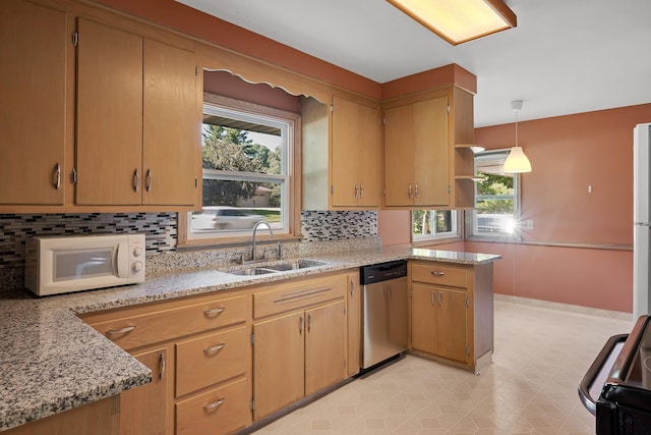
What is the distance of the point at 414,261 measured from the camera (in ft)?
11.1

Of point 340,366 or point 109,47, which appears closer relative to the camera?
point 109,47

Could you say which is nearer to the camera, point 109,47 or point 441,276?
point 109,47

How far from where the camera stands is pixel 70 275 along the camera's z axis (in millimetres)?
1848

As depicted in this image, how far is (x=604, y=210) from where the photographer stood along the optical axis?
4.59m

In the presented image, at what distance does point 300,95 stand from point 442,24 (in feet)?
4.14

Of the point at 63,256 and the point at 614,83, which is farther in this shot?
the point at 614,83

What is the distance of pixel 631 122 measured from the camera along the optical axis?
14.5ft

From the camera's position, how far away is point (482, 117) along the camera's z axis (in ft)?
16.6

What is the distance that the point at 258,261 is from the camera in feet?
9.76

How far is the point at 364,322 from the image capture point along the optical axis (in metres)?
3.04

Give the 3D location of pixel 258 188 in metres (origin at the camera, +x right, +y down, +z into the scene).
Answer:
(-0.57, -0.24, 3.27)

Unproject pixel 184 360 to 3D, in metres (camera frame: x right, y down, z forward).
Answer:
(-0.72, 0.73, 1.94)

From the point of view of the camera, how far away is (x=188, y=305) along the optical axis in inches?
77.4

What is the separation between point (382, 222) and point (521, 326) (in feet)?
6.34

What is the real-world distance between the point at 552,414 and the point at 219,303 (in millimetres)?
2226

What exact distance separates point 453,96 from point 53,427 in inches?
133

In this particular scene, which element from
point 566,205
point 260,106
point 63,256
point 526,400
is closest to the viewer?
point 63,256

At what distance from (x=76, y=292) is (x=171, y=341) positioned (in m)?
0.52

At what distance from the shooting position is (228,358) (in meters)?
2.12

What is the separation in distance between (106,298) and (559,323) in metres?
4.59

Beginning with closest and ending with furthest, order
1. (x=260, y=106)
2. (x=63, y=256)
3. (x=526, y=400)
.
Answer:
(x=63, y=256)
(x=526, y=400)
(x=260, y=106)

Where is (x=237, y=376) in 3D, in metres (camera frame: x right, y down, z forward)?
(-0.50, 0.90, 2.17)
